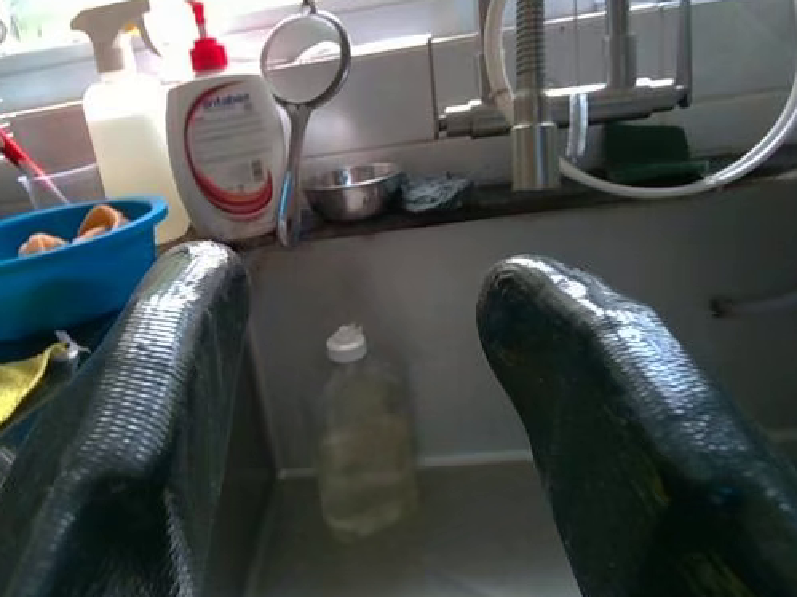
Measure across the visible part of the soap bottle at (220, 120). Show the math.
True size ≈ 9.5 cm
Edge pixels: (166, 120), (285, 120)
Apparent size = 285 - 166 = 119 px
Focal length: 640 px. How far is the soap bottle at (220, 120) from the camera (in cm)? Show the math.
Depth = focal length × true size / apparent size = 640 × 9.5 / 119 = 51.1 cm
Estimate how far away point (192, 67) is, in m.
0.515
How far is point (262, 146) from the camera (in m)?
0.516
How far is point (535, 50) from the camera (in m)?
0.322
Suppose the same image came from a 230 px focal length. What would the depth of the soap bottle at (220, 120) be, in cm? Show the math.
Depth = focal length × true size / apparent size = 230 × 9.5 / 119 = 18.4 cm
